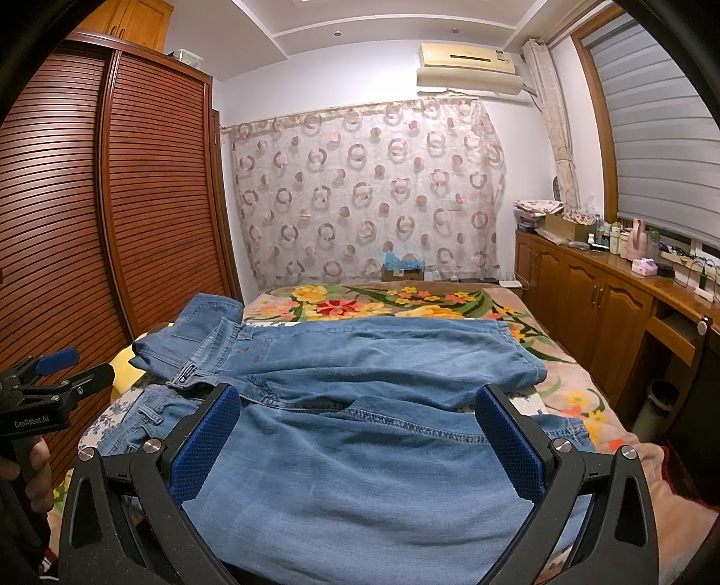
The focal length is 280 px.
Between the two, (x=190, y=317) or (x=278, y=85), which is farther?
(x=278, y=85)

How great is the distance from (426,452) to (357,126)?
86.27 inches

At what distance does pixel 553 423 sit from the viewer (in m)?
0.234

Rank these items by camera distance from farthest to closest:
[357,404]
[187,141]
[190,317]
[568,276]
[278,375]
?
[568,276]
[187,141]
[190,317]
[278,375]
[357,404]

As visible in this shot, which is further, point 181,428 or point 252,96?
point 252,96

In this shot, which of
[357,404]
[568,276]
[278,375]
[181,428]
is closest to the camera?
[181,428]

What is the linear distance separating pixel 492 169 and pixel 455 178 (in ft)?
1.072

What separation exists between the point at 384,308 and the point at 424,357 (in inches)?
35.04

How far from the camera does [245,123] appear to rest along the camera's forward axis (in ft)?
6.104

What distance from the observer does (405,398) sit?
0.981 feet

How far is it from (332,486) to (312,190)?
2.140 m

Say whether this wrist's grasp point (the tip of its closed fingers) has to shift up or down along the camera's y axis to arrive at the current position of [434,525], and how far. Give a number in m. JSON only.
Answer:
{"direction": "down", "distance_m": 0.127}

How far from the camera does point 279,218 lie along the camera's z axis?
2.130 m

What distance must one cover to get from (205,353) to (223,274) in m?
1.084

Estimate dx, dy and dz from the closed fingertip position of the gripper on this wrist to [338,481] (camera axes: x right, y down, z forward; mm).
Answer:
(-17, 113, 78)

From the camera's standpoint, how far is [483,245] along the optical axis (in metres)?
2.002

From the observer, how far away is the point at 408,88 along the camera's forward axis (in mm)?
1643

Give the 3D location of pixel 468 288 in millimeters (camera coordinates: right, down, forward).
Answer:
(605, -103, 1441)

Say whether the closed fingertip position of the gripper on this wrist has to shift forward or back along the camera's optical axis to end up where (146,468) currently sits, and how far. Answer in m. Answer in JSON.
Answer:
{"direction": "back", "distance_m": 0.078}

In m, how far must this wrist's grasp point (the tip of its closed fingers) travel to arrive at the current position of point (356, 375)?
0.216

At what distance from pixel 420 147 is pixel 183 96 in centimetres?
163.8

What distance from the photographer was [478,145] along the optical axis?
68.21 inches

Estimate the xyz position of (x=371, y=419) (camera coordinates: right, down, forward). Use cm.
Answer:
(1.5, 11.6, 27.4)

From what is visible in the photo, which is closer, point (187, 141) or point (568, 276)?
point (187, 141)

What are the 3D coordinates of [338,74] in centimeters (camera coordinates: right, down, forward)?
(-15.2, -185.0, 165.8)

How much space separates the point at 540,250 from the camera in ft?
5.252

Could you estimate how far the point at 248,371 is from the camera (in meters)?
0.354
